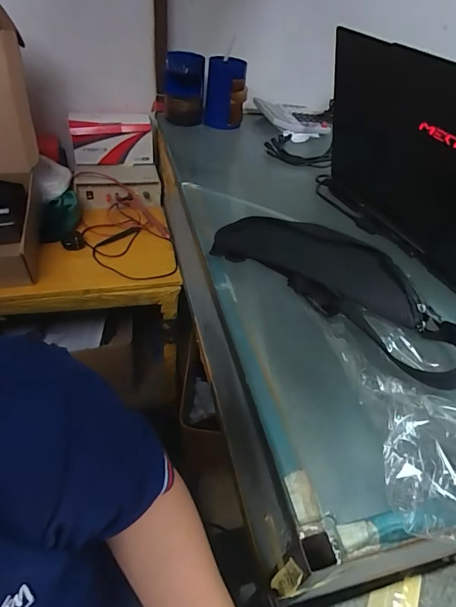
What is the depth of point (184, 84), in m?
0.845
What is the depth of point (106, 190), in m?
0.888
